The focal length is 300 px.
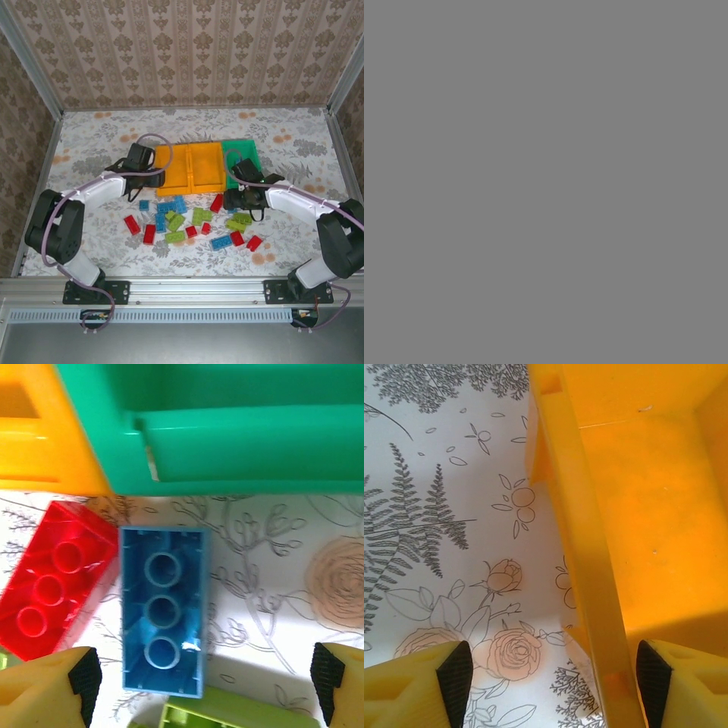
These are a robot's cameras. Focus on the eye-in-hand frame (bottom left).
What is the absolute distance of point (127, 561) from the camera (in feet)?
0.363

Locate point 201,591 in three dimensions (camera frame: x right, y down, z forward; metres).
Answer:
(0.007, 0.016, 0.107)

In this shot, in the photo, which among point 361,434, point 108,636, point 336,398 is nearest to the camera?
point 361,434

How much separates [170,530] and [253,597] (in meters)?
0.049

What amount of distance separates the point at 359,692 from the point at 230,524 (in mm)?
75

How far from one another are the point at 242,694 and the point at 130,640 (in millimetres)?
58

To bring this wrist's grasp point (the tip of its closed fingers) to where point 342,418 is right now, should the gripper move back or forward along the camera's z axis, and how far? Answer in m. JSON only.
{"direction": "back", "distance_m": 0.019}

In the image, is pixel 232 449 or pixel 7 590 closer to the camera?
pixel 232 449

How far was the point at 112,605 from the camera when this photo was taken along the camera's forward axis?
0.455ft

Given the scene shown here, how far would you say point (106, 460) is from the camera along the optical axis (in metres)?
0.088

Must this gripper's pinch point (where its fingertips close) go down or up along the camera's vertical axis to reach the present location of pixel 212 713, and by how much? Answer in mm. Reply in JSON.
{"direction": "down", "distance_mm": 29}

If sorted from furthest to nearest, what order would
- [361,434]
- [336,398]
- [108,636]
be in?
[108,636] → [336,398] → [361,434]

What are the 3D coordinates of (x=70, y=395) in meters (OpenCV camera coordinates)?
(-0.027, -0.037, 0.074)

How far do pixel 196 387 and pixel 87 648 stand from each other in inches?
4.11

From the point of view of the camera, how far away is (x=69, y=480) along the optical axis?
0.097 meters

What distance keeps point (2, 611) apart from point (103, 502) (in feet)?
0.204

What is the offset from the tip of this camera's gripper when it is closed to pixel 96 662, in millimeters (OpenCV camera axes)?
(-34, 1, 0)

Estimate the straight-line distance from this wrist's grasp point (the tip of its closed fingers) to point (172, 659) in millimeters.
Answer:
27

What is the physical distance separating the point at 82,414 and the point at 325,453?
0.066 metres

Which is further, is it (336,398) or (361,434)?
(336,398)

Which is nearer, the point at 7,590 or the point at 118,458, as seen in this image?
the point at 118,458

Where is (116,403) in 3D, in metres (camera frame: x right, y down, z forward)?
(-0.016, -0.036, 0.075)

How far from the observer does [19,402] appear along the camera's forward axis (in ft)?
0.441

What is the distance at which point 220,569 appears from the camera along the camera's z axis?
12.7 centimetres

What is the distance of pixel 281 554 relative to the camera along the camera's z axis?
12.1cm

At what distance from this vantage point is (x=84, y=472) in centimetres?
9.3

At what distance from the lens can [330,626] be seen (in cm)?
12.0
